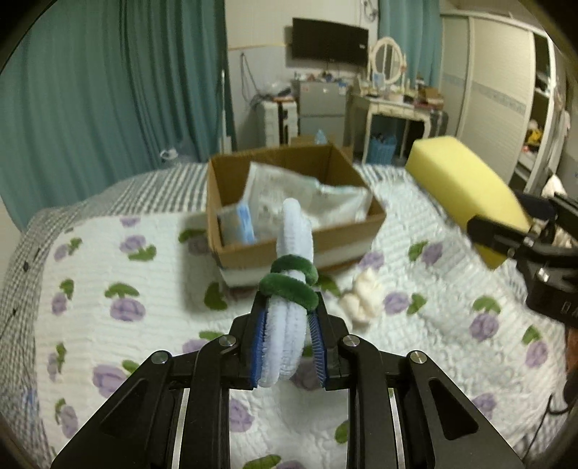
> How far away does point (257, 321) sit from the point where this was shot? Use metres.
0.082
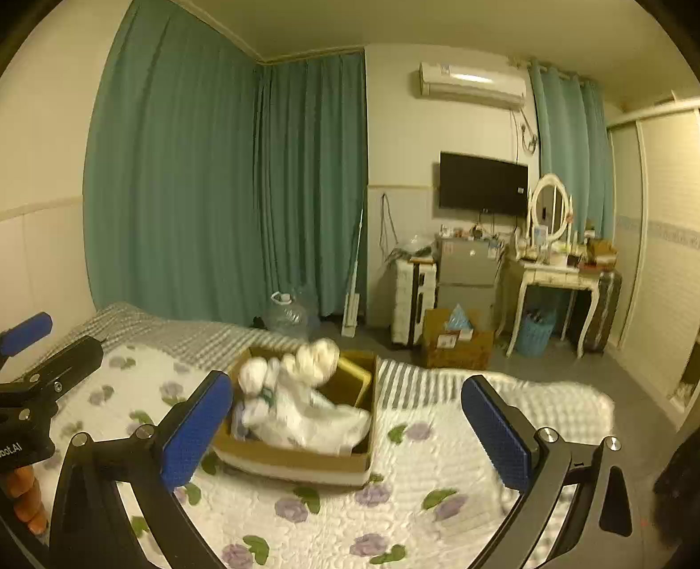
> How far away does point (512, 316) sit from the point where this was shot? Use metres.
1.834
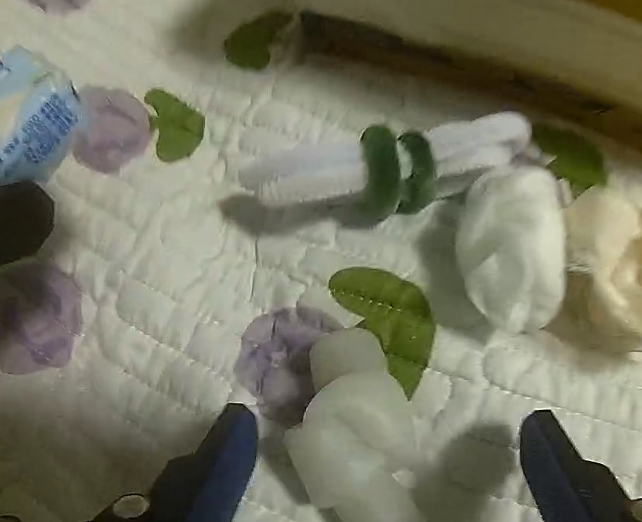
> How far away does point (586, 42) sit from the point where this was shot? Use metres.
0.135
